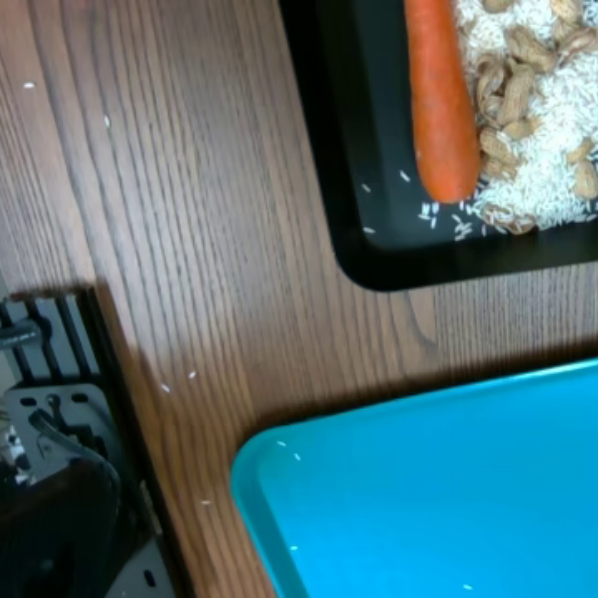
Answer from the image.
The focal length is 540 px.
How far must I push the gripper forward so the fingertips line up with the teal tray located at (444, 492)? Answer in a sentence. The remaining forward travel before the fingers are even with the teal tray is 7.5 in.
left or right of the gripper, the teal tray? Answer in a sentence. Relative to the end effector, the teal tray falls on the right.
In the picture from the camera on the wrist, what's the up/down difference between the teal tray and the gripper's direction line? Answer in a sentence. The vertical component of the teal tray's offset from the gripper axis, in the wrist image, is 7.7 in down.
